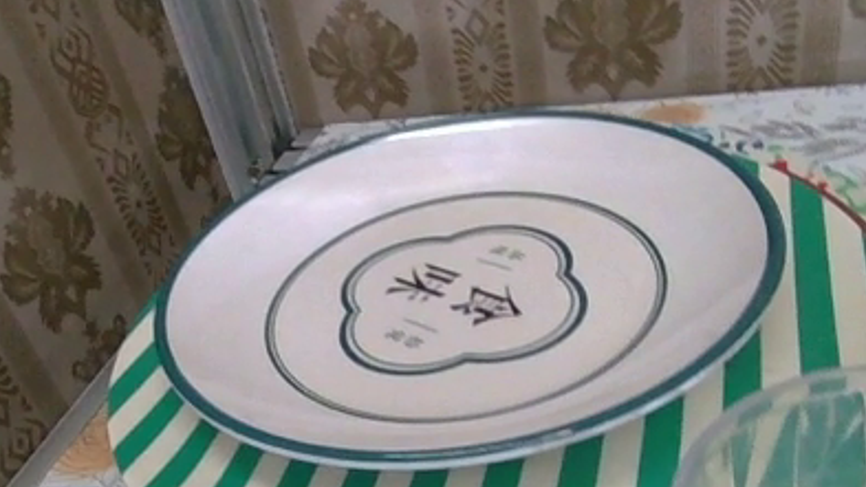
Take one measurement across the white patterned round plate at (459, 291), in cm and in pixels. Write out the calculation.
True size ≈ 19.1 cm
Opposite edges: (157, 319), (783, 262)
Apparent size = √((783 - 157)² + (319 - 262)²) = 629 px
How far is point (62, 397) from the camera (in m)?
0.43
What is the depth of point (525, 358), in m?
0.26
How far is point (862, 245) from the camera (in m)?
0.27
